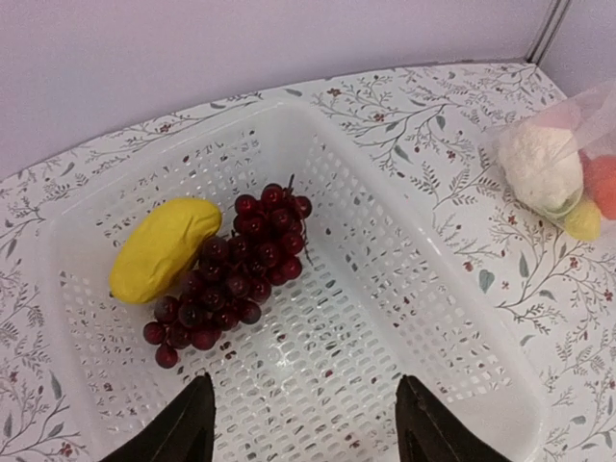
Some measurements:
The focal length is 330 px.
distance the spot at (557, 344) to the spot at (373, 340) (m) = 0.216
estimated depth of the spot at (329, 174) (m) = 0.268
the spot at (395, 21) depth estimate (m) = 0.419
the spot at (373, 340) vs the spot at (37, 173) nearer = spot at (373, 340)
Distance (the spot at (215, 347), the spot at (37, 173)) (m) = 0.376
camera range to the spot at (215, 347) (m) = 0.269
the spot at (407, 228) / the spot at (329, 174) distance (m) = 0.082
